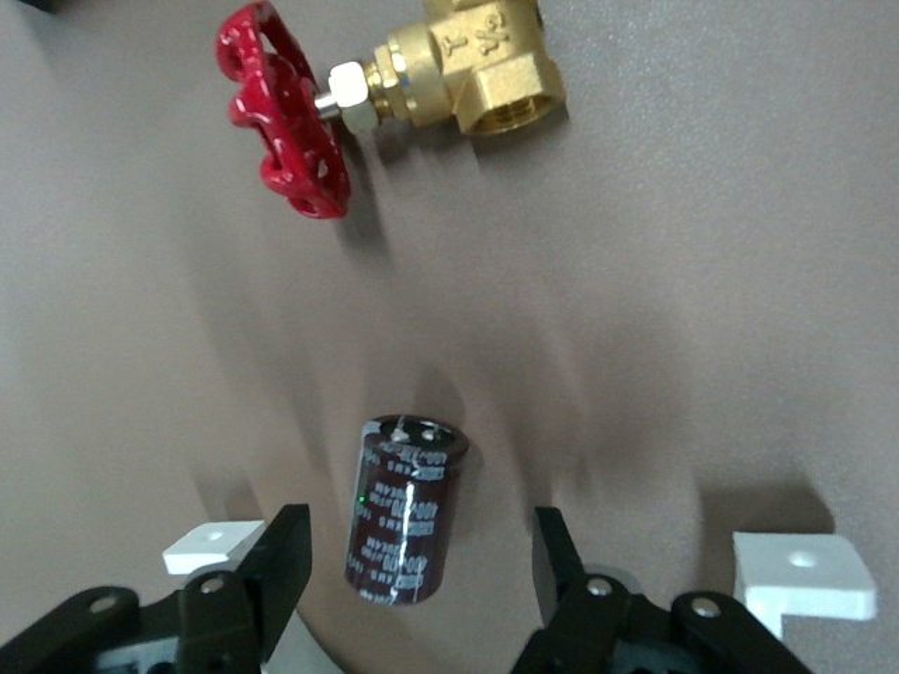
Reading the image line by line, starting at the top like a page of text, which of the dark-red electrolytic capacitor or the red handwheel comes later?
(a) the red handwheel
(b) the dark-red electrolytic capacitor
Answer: b
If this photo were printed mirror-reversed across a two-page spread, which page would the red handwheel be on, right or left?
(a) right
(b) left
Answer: a
